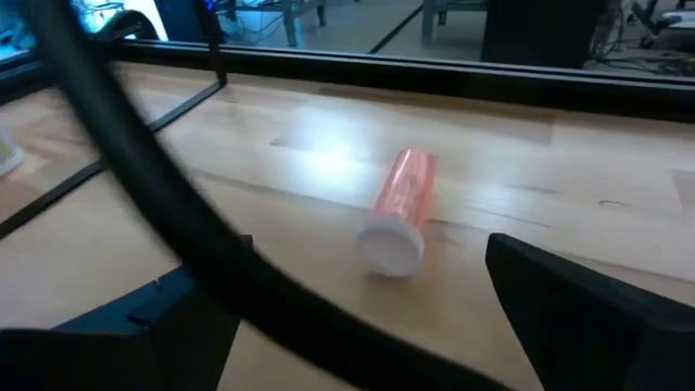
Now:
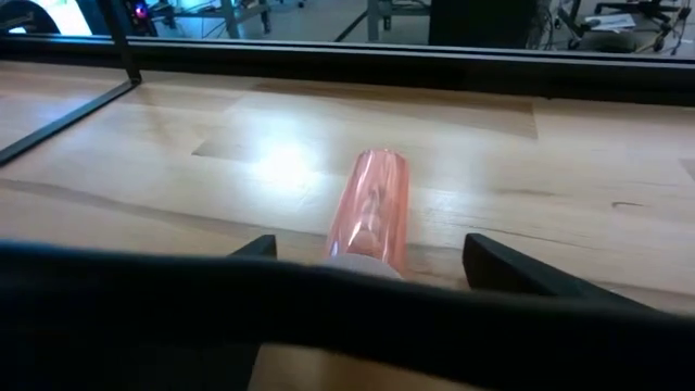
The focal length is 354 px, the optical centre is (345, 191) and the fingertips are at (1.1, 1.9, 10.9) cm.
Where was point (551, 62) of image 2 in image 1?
[570, 80]
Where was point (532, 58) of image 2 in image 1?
[556, 75]
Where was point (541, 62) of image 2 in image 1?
[561, 80]
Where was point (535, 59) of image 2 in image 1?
[558, 76]
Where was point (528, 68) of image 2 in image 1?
[550, 85]
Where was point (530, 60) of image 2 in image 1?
[553, 77]
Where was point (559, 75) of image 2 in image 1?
[578, 91]
